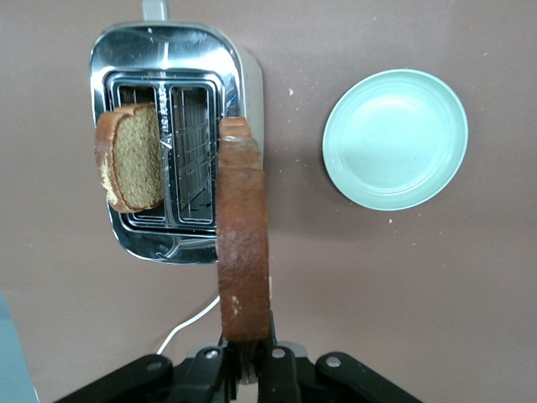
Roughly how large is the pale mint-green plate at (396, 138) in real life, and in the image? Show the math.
Actual size ≈ 19.7 cm
Opposite edges: (323, 140), (466, 140)
Apparent size = 466 - 323 = 143 px
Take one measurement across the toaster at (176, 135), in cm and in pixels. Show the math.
Actual size ≈ 24.3 cm
Opposite edges: (176, 22), (176, 263)
Apparent size = 263 - 22 = 241 px
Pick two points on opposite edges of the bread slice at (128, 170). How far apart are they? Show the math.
Actual size ≈ 10.0 cm
Opposite edges: (124, 106), (132, 212)
Apparent size = sqrt((132 - 124)^2 + (212 - 106)^2) = 106 px
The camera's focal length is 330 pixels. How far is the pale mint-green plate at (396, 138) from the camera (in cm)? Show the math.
Distance from the camera = focal length * actual size / apparent size = 330 * 19.7 / 143 = 45.5 cm
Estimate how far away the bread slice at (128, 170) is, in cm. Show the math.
Distance from the camera = focal length * actual size / apparent size = 330 * 10.0 / 106 = 31.1 cm
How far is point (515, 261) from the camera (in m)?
0.52
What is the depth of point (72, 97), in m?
0.50
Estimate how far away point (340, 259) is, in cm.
54.9
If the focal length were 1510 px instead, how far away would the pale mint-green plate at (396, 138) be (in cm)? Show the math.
Distance from the camera = focal length * actual size / apparent size = 1510 * 19.7 / 143 = 208.0 cm
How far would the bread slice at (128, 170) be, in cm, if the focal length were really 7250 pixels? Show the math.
Distance from the camera = focal length * actual size / apparent size = 7250 * 10.0 / 106 = 684.0 cm
